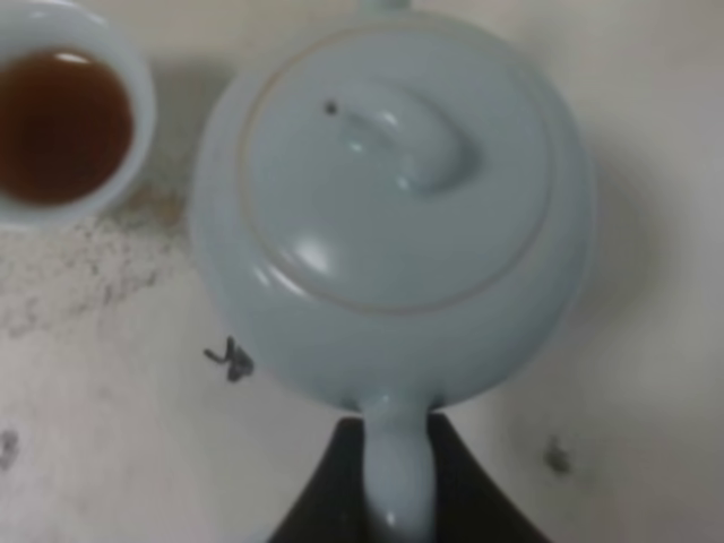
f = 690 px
**In this image, is the spot at (84,450) over 3.5in away from the camera? Format: JSON**
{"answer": true}

**Judging from the image, how far is the spot at (15,132) from the spot at (544,59)? In inches, please. Round it. Format: JSON**
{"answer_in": 6}

**Checking: how far is the spot at (138,344) from my camera right now? In inches, please. Round it. Format: JSON**
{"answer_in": 8}

**Give me the range from the camera to the spot at (74,399). In inches, please. Round it. Format: JSON**
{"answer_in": 8}

**how far apart the spot at (74,399) and the spot at (138,344)
In inches, please. Round it. Format: JSON**
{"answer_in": 1}

**Estimate the camera's range to the spot at (264,489). In inches, please. Round it. Format: JSON**
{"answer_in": 8}

**Is the spot at (15,132) in front of the spot at (544,59), as seen from the camera? Format: JSON**
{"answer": true}

**I'd like the distance from the camera to the spot at (514,42). In inches, please. Round it. Format: JSON**
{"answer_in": 9}

